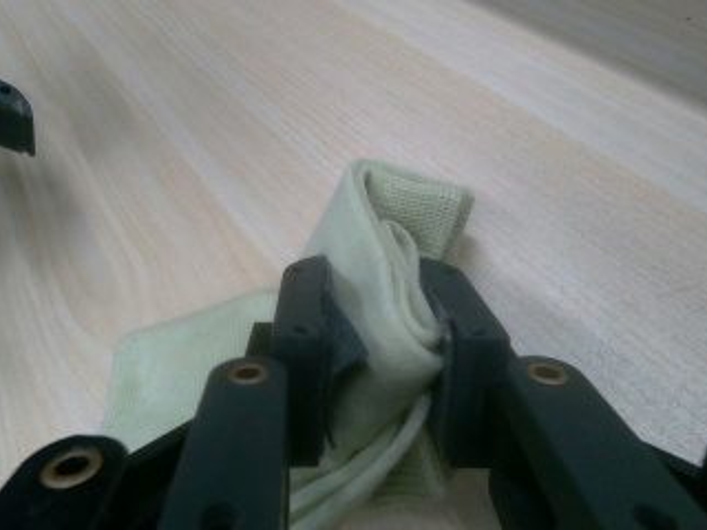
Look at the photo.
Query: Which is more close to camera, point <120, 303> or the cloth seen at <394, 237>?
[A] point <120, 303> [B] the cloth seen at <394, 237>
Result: [B] the cloth seen at <394, 237>
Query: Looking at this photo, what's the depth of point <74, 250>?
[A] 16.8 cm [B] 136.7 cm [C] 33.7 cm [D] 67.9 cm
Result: [A] 16.8 cm
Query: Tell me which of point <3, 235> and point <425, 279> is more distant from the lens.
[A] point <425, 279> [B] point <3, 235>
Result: [B] point <3, 235>
